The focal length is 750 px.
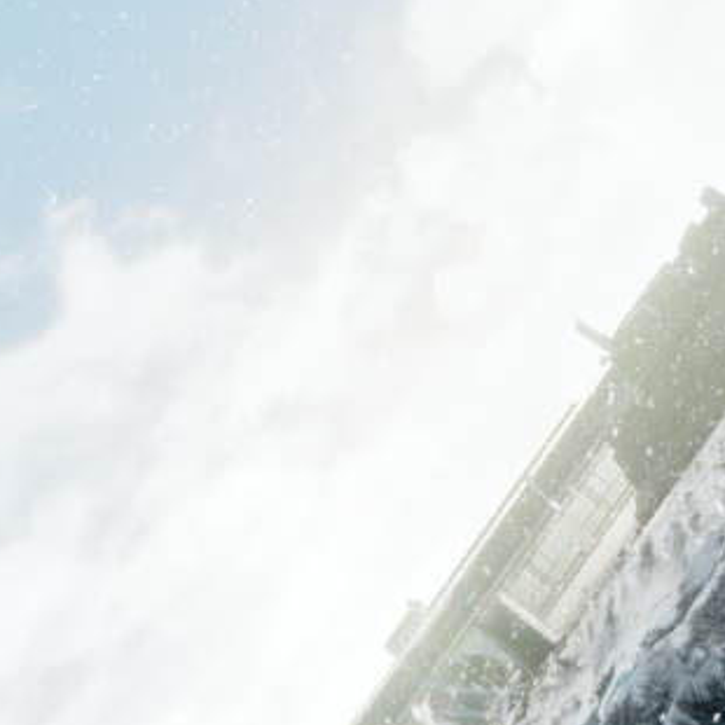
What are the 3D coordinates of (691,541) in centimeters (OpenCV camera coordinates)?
(993, 529, 2143)

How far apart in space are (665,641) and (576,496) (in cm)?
1494

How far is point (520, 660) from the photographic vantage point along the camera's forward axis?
91.4 feet

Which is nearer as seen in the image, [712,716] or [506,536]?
[712,716]

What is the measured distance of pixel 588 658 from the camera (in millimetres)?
24527

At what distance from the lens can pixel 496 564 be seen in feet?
124

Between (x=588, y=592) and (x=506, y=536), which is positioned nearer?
(x=588, y=592)

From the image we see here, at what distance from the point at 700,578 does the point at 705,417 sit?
9518 mm

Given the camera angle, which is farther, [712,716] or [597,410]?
[597,410]

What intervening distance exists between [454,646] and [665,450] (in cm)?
1106

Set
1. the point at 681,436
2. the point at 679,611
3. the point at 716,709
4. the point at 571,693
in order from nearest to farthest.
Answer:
the point at 716,709, the point at 679,611, the point at 571,693, the point at 681,436

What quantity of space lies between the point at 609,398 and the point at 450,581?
40.6 feet

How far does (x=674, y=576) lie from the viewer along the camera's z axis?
21534 mm

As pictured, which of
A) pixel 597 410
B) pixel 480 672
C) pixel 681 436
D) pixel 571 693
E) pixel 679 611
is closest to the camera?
pixel 679 611

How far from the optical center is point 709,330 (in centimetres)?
2706

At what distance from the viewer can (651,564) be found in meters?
23.0

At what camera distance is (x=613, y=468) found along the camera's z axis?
27.6 metres

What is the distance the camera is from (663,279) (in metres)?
29.6

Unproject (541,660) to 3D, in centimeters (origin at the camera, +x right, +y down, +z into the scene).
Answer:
(695, 1110, 2785)

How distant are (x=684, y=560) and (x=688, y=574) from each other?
1359 millimetres

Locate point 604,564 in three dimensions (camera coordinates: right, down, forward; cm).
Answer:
(927, 752, 2738)

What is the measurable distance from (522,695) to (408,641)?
732cm

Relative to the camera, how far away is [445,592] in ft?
105
